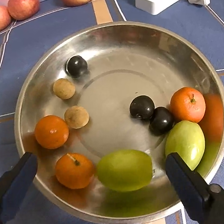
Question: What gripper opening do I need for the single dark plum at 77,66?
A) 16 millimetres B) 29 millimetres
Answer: B

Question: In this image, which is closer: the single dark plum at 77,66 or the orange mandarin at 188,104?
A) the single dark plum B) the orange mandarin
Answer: B

